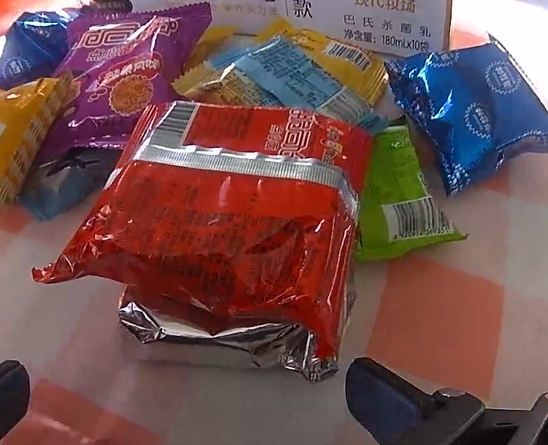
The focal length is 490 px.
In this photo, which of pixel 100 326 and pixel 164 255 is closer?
pixel 164 255

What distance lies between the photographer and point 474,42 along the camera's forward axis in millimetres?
333

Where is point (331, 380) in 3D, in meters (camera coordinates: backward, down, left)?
(-0.179, 0.060, -0.023)

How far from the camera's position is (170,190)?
0.157 meters

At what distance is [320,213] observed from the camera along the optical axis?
0.152m

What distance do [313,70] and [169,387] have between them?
16.1 cm

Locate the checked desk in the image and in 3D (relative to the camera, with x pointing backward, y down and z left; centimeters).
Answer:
(546,317), at (-20.2, 4.2, -13.1)

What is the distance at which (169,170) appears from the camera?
0.530 feet

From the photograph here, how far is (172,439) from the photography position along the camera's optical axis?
0.163 metres

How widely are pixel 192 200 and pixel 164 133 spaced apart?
0.123ft

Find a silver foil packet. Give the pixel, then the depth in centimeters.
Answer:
(221, 337), 15.0 centimeters

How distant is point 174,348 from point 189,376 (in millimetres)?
12

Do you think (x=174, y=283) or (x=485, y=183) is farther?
(x=485, y=183)

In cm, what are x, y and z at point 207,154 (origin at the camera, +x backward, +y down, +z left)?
(-16.6, -2.4, 2.3)

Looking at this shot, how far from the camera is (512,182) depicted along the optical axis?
0.820 feet

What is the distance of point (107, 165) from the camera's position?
232 millimetres

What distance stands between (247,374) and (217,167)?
0.079 m

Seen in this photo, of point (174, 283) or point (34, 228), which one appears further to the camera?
point (34, 228)

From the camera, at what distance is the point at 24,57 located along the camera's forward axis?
0.277m

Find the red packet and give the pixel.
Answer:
[227,213]
